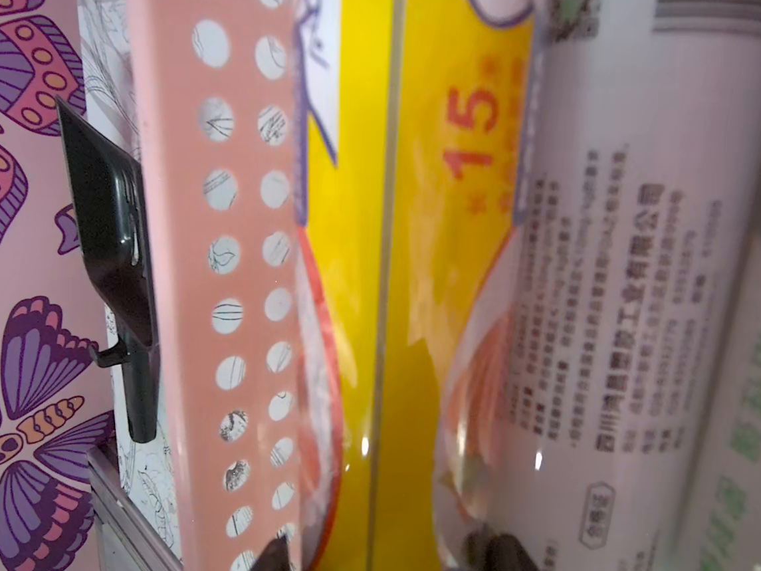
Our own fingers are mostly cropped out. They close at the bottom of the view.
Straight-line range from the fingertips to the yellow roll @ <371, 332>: 0.056 m.
